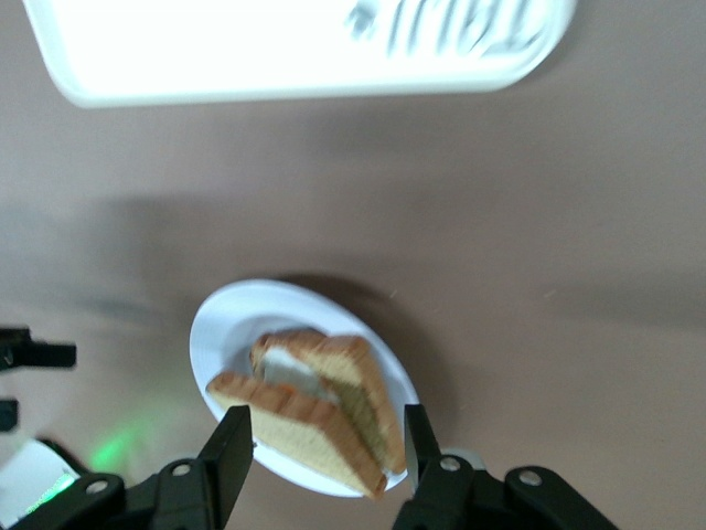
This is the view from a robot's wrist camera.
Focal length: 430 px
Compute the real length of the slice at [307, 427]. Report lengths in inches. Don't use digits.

Six inches

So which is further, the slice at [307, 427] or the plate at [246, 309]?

The plate

